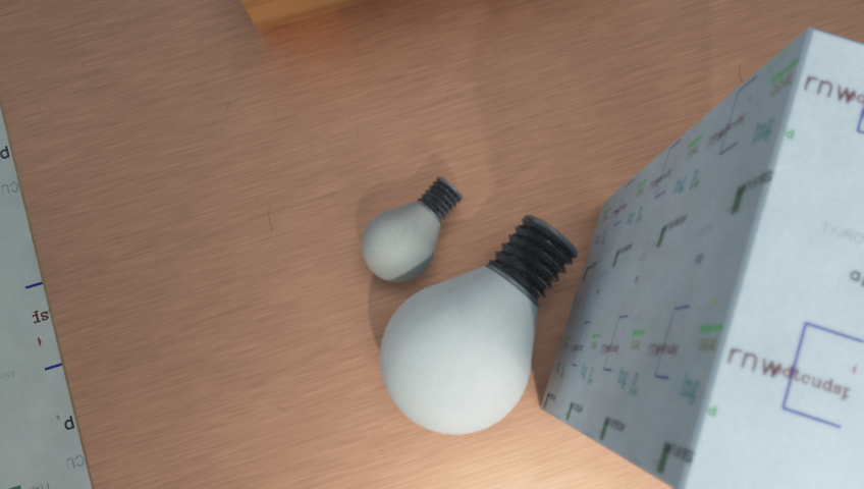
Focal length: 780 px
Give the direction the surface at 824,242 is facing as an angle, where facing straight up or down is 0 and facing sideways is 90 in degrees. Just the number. 0
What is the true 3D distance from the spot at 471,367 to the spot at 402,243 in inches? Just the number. 2.3
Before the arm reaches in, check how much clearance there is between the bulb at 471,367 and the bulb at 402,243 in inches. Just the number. 0.3
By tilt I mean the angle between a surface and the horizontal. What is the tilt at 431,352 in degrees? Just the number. 19
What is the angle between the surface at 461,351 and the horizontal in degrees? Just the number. 4
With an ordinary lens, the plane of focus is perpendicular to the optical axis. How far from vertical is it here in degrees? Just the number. 83
